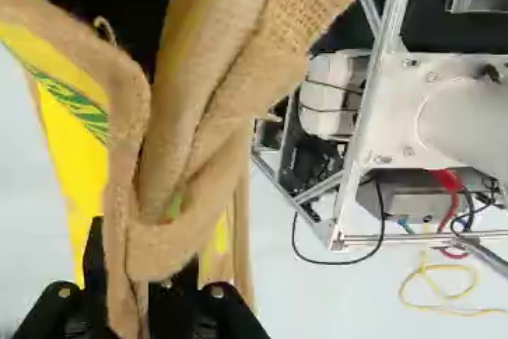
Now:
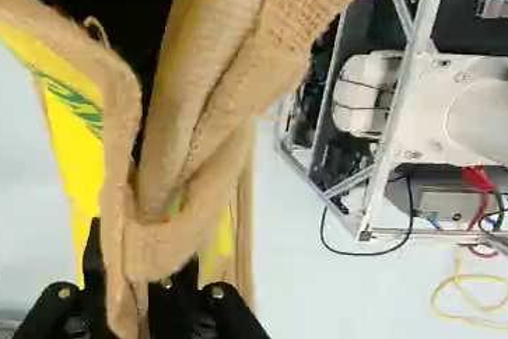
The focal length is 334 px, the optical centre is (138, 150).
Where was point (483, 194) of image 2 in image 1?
[453, 194]
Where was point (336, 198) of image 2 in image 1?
[306, 204]
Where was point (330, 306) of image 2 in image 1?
[304, 304]
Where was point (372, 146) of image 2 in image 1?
[340, 148]
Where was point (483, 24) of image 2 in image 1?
[452, 20]
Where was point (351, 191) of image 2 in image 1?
[322, 197]
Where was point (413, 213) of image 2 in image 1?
[384, 217]
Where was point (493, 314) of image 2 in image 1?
[458, 301]
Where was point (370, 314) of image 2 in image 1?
[342, 309]
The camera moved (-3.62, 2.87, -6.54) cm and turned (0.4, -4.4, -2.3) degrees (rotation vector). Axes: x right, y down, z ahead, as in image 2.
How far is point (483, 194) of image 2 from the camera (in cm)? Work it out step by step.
Same point in image 1: (453, 194)
Lens distortion: too large to triangulate
Depth by eye: about 67.8 cm
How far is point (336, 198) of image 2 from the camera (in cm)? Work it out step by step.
Same point in image 1: (306, 204)
Lens distortion: small
Corrected for the turn = (306, 204) rotated by (-0.4, 4.4, 2.3) degrees = (337, 216)
Disparity in y = 216 - 198 = 18 px
Pixels from centre = 216 - 150 = 66 px
Depth = (focal length * move down - pixels from centre * move ahead) / disparity = (334 * 2.87 - 66 * (-6.54)) / 18 = (958.58 - (-431.64)) / 18 = 1390.22 / 18 = 77.2 cm
